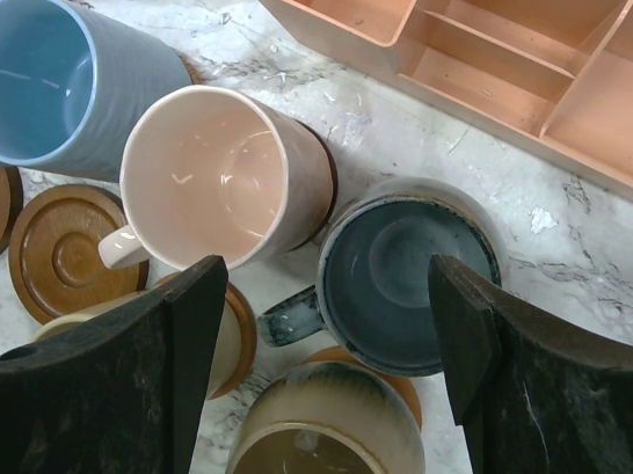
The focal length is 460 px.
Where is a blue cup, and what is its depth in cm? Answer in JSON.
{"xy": [68, 78], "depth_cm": 30.7}
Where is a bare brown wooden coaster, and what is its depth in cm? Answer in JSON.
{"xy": [60, 277], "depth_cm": 33.0}
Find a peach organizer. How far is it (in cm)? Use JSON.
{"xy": [547, 49], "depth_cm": 25.8}
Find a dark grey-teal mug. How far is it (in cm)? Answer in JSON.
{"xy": [390, 321], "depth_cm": 22.7}
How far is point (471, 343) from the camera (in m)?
0.102
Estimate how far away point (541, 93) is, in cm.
25.4
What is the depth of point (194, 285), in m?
0.116
